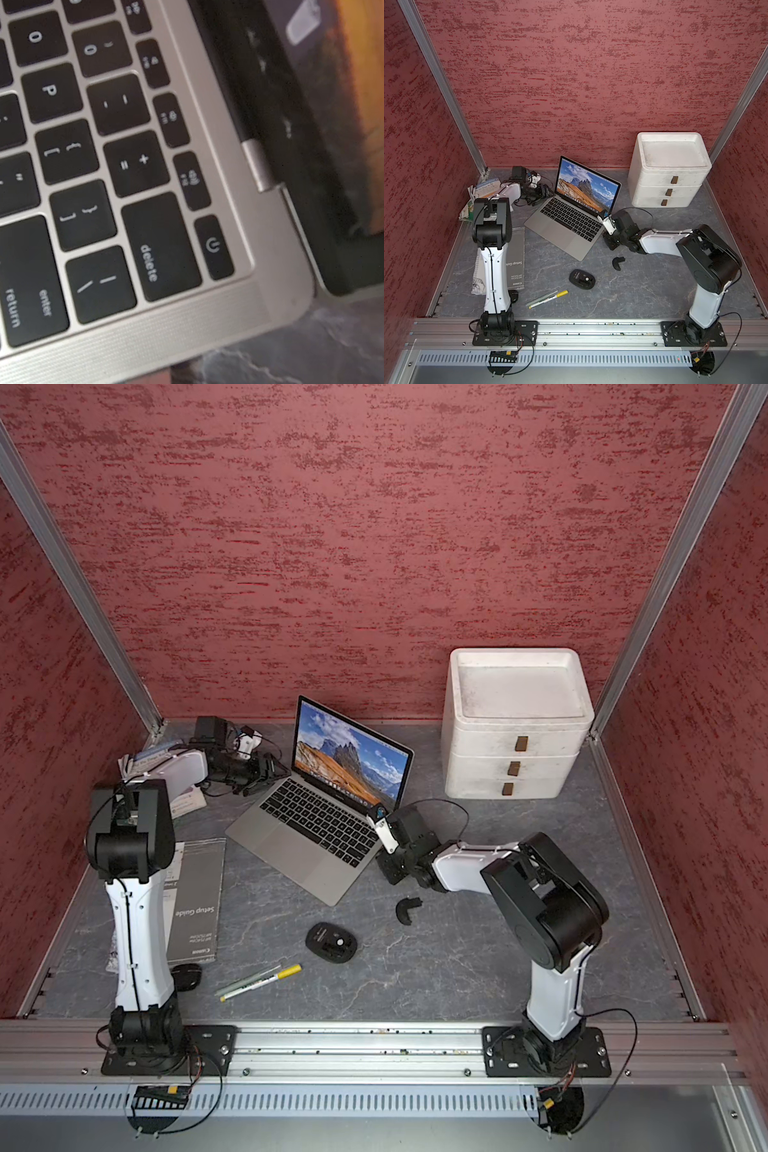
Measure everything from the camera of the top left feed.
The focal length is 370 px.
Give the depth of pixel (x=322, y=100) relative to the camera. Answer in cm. about 9.4 cm
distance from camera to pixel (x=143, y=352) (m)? about 0.088 m
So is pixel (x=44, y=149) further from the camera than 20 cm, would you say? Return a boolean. false
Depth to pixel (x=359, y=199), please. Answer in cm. about 8.9 cm
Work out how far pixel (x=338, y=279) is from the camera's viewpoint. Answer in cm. about 9.5 cm
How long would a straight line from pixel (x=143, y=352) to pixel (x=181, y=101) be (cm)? about 6.6 cm
